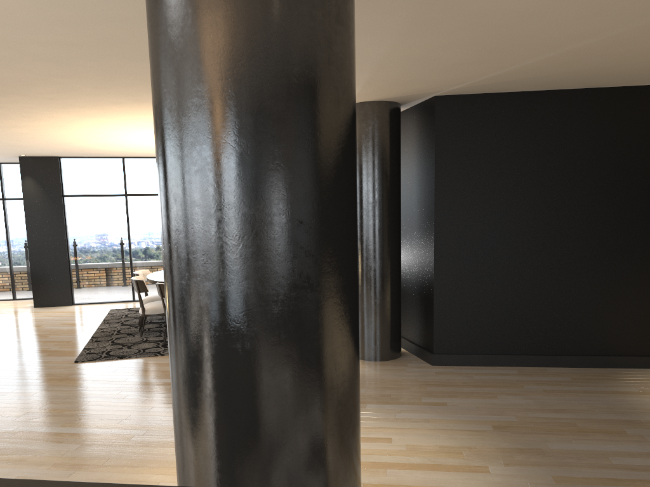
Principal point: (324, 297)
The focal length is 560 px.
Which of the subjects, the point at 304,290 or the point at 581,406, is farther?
the point at 581,406

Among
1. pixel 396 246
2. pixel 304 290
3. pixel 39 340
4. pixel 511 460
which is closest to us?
pixel 304 290

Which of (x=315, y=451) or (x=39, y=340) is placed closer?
(x=315, y=451)

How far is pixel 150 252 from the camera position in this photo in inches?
426

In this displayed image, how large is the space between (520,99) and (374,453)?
3.71 metres

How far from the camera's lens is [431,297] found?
585cm

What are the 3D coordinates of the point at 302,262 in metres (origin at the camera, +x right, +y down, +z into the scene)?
(-0.09, -0.13, 2.15)

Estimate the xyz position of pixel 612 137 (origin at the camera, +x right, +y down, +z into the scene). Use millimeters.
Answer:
(2741, -1521, 5348)

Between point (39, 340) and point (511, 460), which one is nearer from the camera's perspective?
point (511, 460)

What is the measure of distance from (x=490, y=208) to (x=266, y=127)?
4046 mm

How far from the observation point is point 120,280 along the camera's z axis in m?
10.8

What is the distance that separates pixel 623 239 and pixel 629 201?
1.19ft

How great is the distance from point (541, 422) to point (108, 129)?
614 cm

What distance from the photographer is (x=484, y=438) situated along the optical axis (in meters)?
3.99

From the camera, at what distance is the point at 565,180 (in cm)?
546

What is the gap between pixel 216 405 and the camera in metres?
2.12

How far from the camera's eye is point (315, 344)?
7.33 feet

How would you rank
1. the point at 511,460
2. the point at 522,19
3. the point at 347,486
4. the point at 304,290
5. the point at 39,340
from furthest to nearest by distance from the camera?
the point at 39,340, the point at 511,460, the point at 522,19, the point at 347,486, the point at 304,290

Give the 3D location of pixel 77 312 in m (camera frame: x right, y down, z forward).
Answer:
(-4.28, 0.27, 9.70)

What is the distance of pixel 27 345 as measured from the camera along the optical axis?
729 centimetres

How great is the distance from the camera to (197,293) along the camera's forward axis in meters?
2.07

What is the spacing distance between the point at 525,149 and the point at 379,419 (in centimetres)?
304

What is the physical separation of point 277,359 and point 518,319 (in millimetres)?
4174
